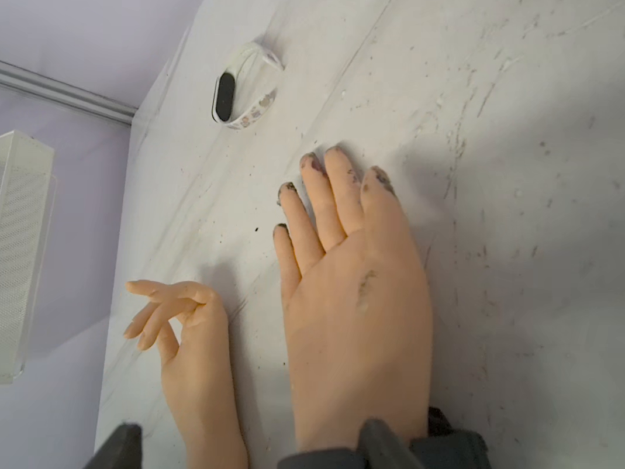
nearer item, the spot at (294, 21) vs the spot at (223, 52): The spot at (294, 21).
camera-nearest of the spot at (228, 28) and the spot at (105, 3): The spot at (228, 28).
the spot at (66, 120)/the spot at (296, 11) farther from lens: The spot at (66, 120).
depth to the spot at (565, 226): 0.15 m.
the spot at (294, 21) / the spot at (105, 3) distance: 0.39 m.
